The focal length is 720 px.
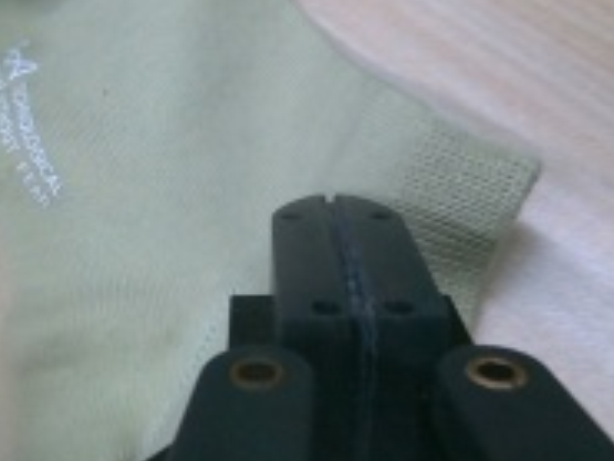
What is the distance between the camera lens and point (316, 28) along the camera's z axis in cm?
13.5

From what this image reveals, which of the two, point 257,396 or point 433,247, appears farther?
point 433,247

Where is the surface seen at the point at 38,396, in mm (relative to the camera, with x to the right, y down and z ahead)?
(-47, 29, 123)

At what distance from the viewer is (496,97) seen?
12.2 centimetres

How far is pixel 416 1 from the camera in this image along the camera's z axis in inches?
5.23

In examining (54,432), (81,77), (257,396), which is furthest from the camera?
(81,77)

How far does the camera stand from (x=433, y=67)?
0.13 m

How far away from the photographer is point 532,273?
110 millimetres

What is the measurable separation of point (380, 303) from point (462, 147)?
0.110 ft

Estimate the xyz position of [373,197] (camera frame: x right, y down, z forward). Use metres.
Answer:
(0.009, -0.005, 0.101)

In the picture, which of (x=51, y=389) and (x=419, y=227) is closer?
(x=419, y=227)

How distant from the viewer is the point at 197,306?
0.12m

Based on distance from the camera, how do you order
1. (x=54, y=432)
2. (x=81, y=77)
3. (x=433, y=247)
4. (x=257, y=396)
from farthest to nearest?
(x=81, y=77) > (x=54, y=432) > (x=433, y=247) > (x=257, y=396)

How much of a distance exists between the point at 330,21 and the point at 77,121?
0.05 m

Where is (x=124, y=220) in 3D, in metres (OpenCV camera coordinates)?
(-0.034, -0.002, 0.132)

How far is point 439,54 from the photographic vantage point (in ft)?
0.42

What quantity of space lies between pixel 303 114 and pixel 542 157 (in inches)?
1.61

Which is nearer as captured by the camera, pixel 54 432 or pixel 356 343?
pixel 356 343

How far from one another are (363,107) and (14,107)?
0.249 feet

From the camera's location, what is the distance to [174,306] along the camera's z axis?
0.12 metres

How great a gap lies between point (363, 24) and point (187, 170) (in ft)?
0.14

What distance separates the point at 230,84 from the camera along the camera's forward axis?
0.444 feet
